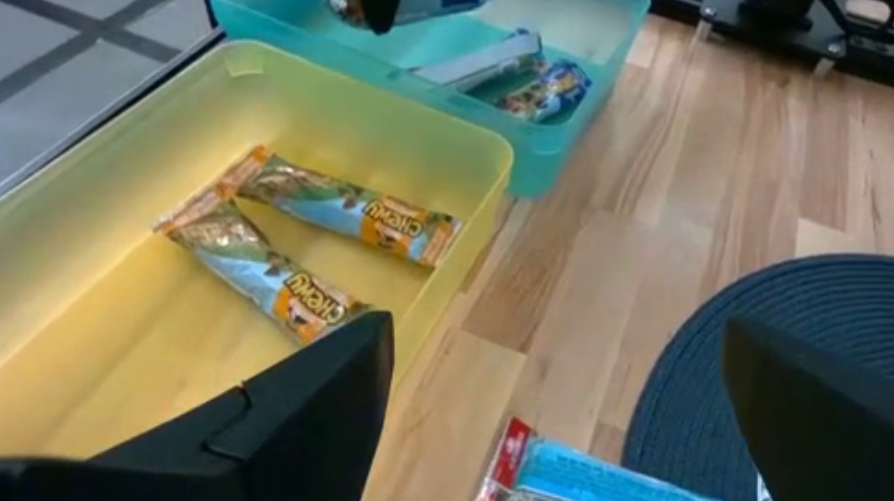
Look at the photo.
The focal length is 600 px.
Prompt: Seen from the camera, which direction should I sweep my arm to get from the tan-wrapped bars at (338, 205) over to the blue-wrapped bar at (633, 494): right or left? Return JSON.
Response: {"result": "right"}

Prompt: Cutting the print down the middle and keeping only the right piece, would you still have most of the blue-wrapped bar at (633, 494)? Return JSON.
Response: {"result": "yes"}

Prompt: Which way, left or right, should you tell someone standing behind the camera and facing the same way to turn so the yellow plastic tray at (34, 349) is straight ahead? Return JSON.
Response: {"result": "left"}

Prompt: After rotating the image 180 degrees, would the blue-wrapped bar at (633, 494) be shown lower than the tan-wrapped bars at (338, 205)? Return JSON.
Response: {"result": "no"}

